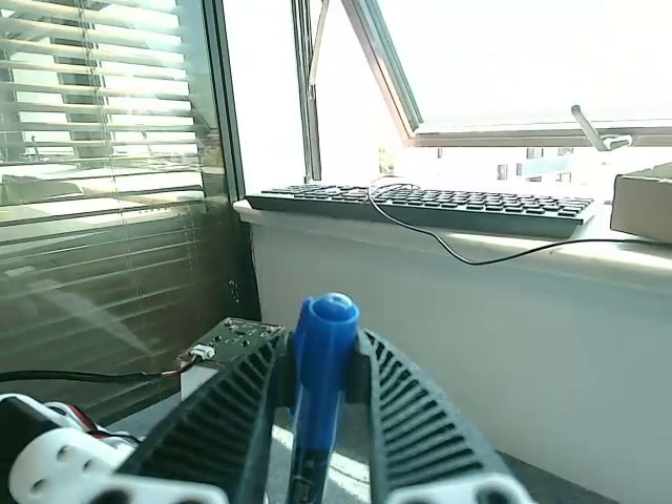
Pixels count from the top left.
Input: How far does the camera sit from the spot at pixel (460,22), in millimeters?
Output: 843 mm
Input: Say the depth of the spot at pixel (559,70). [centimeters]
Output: 79.8 cm
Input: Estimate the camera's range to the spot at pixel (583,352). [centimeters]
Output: 46.2 cm
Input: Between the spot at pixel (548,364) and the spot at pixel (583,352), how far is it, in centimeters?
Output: 4.1 cm
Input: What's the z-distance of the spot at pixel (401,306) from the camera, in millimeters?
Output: 611 mm
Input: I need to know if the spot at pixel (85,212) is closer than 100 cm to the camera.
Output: yep
